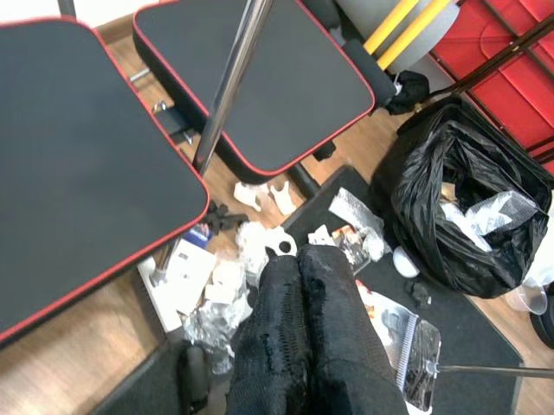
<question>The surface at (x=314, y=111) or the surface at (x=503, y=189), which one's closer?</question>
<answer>surface at (x=314, y=111)</answer>
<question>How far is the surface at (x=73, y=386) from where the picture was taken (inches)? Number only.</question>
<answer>23.6</answer>
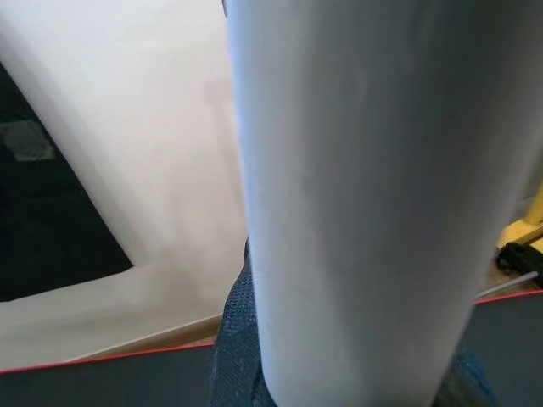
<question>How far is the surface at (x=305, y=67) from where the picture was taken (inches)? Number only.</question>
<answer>2.3</answer>
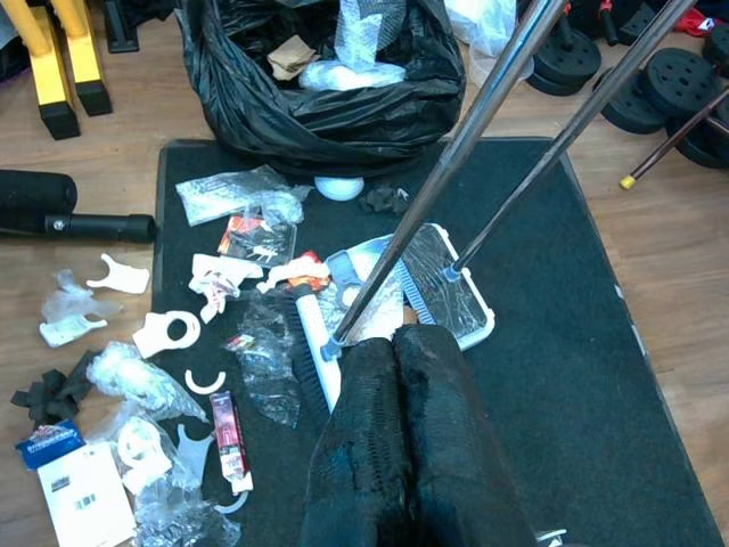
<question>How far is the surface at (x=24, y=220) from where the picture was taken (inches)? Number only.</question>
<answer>26.4</answer>
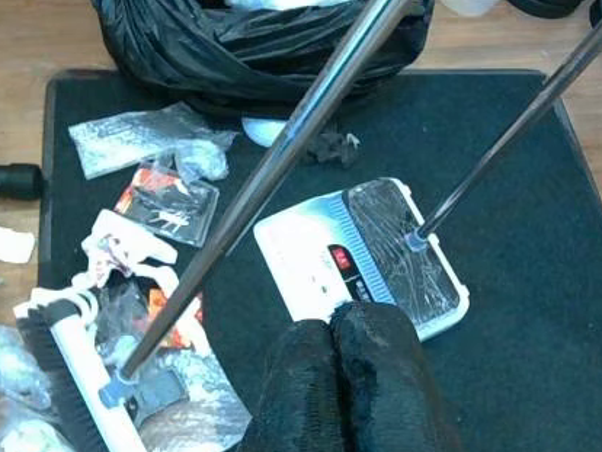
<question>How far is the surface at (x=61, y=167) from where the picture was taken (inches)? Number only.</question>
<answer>32.7</answer>
